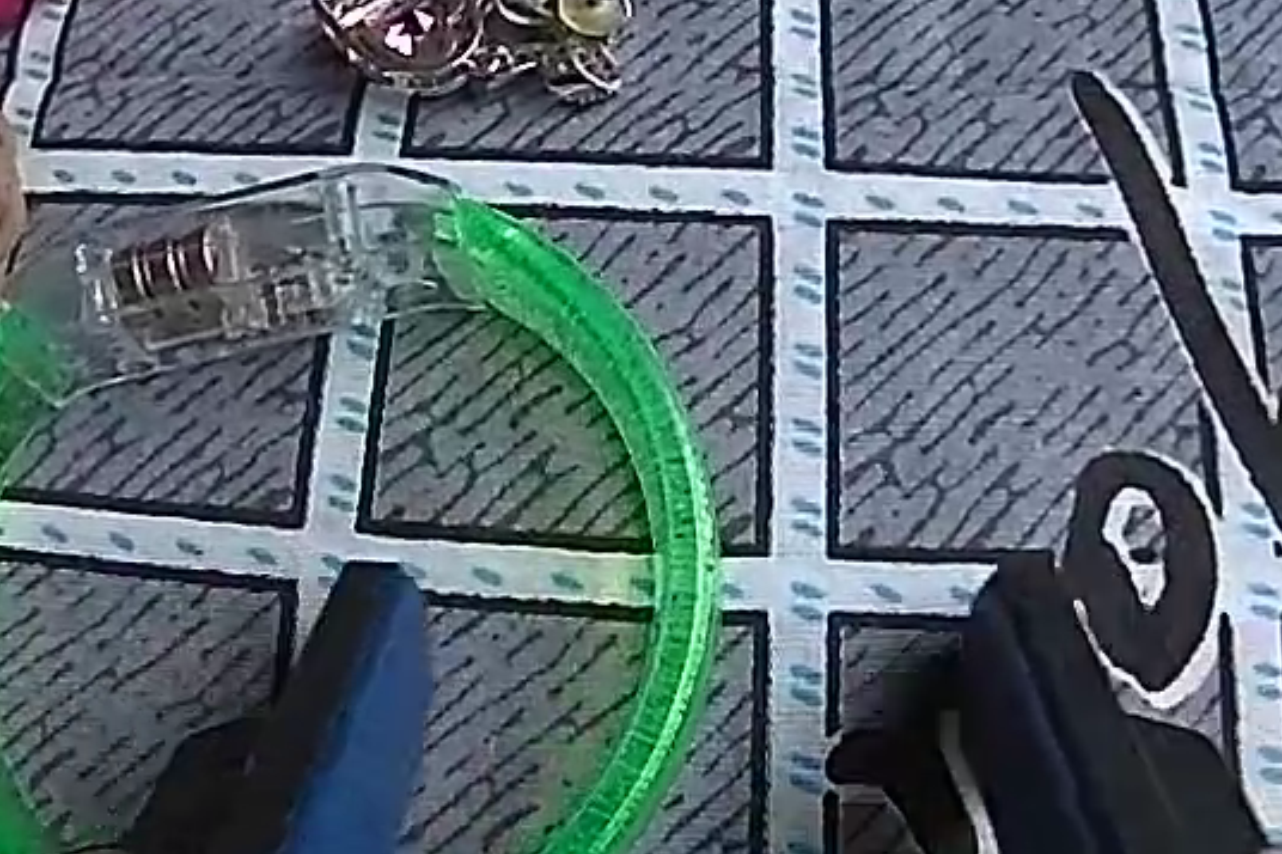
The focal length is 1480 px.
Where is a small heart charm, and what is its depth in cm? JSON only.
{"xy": [469, 20], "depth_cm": 15.4}
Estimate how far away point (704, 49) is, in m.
0.156
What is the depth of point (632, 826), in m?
0.117
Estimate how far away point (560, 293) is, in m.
0.134
